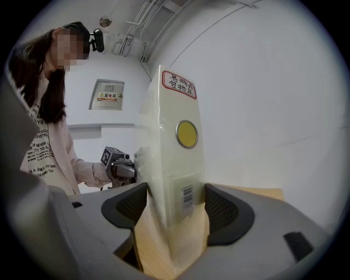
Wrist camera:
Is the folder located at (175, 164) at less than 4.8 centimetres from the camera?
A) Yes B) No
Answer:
B
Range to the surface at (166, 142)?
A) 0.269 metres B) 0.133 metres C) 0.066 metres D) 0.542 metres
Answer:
C
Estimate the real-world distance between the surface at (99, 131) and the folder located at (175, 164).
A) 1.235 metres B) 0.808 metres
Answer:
A
